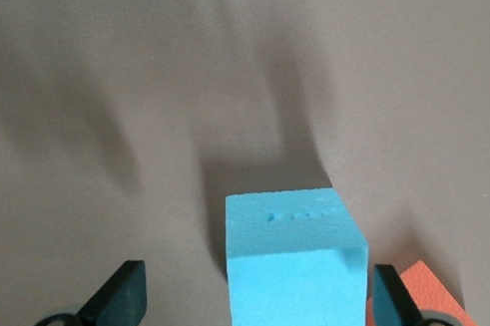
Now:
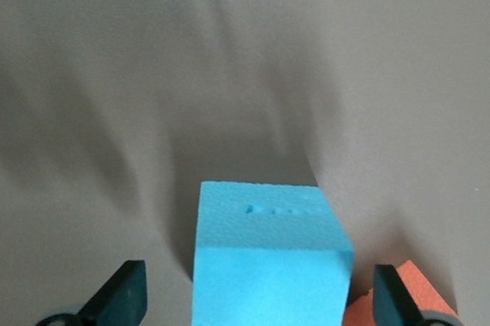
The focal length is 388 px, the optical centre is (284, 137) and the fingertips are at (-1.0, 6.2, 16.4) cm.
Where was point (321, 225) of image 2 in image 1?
[337, 225]
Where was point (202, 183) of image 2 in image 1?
[226, 198]
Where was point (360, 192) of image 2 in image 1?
[376, 197]
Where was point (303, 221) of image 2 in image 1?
[320, 223]
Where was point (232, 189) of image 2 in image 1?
[253, 200]
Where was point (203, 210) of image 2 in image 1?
[229, 224]
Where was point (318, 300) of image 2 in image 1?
[339, 292]
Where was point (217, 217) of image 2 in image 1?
[242, 229]
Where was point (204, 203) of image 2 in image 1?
[229, 217]
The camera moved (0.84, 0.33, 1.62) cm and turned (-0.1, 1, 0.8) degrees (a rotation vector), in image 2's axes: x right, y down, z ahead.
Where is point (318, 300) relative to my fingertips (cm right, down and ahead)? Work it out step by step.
Match in image 1: (339, 292)
Lens distortion: small
Corrected for the turn = (339, 292) rotated by (0.1, -1, -0.8) degrees = (334, 290)
Parallax in x = 334 - 318 = 16 px
Pixels from centre = 334 - 284 = 50 px
Depth = (focal length · move right - pixels from centre · move ahead) / parallax = (388 · 0.84 - 50 · 1.62) / 16 = (325.92 - 81) / 16 = 244.92 / 16 = 15.3 cm
Right of the camera = (x - centre x) · depth / focal length = (318 - 284) · 15.3 / 388 = 1.3 cm
Down from the camera = (y - centre y) · depth / focal length = (300 - 137) · 15.3 / 388 = 6.4 cm
From the fingertips = (right, down, depth) - fingertips = (1.3, 6.4, 15.3) - (-1.0, 6.2, 16.4) = (2.3, 0.2, -1.1) cm
If I closed now, would that point be between the fingertips? maybe
